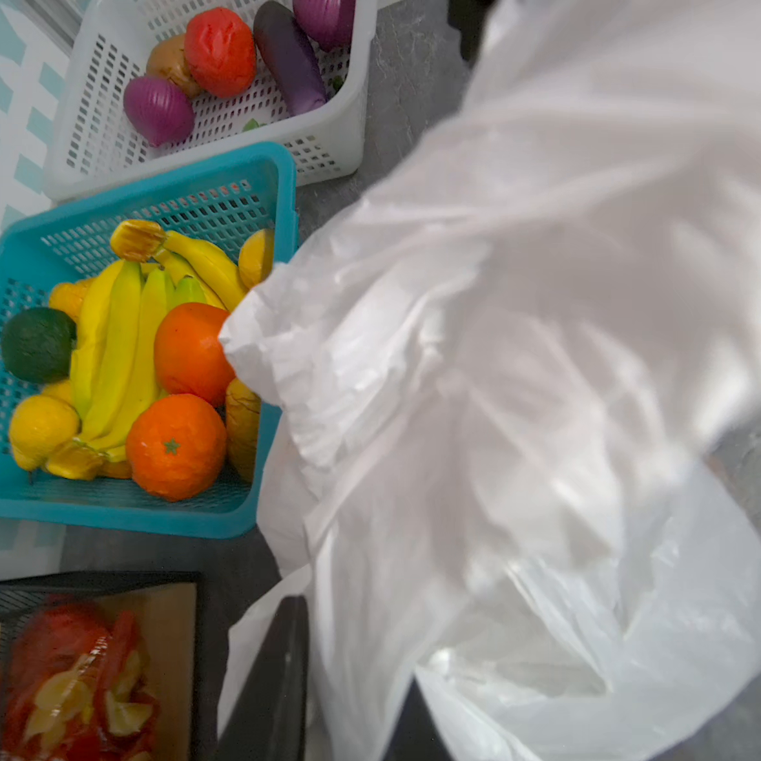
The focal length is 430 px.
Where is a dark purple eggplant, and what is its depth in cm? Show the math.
Location: (285, 46)
Edges: (267, 67), (311, 45)
Apparent span = sqrt((311 - 267)^2 + (67 - 45)^2) = 49 px
Actual span ≈ 4.7 cm
Depth = focal length * actual span / apparent span = 430 * 4.7 / 49 = 41.2 cm
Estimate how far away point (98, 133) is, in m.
0.484
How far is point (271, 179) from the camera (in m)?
0.337
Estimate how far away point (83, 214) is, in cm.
40.3
